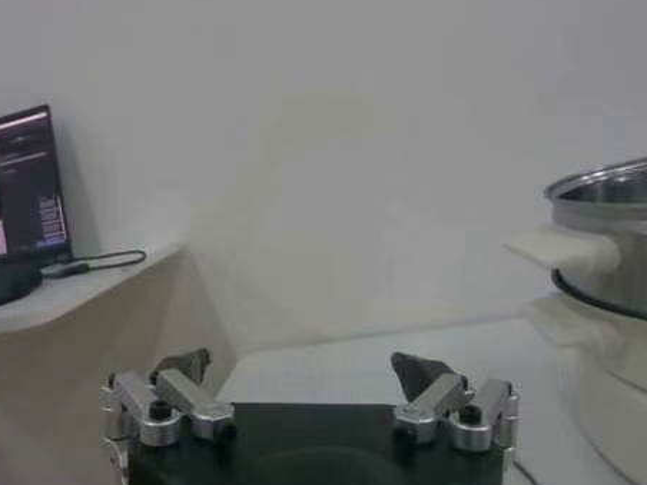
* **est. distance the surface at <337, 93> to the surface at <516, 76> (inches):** 9.5
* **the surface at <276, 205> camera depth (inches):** 28.7
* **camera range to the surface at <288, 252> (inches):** 29.1
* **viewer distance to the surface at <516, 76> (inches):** 25.7
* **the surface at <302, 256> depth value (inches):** 29.0
